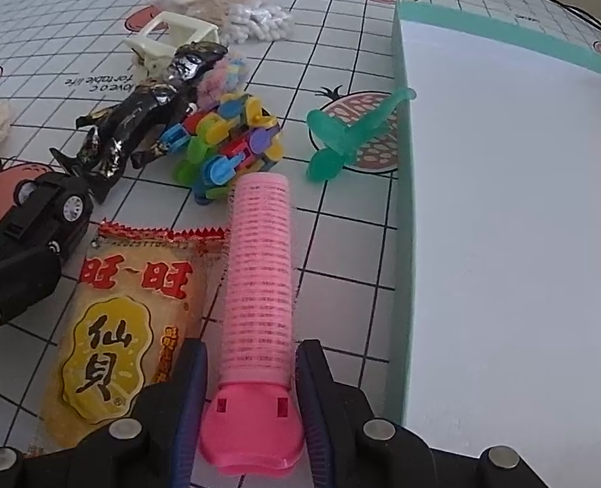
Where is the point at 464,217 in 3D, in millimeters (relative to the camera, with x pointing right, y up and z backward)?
(73, 11, -175)

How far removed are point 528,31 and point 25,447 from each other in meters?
0.372

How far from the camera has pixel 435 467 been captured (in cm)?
6.9

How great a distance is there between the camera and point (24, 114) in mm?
222

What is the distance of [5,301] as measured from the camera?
112 mm

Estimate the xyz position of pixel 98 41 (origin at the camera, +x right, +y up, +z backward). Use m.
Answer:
(-0.155, 0.163, -0.274)

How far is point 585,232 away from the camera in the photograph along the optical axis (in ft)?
0.571

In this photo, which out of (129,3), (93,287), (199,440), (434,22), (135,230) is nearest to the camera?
(199,440)

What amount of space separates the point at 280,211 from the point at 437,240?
6.9cm

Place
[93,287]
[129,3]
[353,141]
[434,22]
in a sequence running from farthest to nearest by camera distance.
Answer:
[129,3]
[434,22]
[353,141]
[93,287]

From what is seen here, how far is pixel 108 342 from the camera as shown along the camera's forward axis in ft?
0.373

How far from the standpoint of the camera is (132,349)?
11.3 centimetres

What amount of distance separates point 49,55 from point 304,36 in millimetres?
204

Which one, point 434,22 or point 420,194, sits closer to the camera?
point 420,194

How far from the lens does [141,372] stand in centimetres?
10.9

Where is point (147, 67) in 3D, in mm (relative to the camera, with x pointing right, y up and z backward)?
(-87, 105, -218)

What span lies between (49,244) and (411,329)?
0.128m

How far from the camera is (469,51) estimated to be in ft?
0.844

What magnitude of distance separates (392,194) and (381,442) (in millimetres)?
128

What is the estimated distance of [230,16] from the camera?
0.240m

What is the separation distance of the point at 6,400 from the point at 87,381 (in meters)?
0.056

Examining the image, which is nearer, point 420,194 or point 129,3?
point 420,194

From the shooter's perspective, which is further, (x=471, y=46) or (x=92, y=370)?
(x=471, y=46)
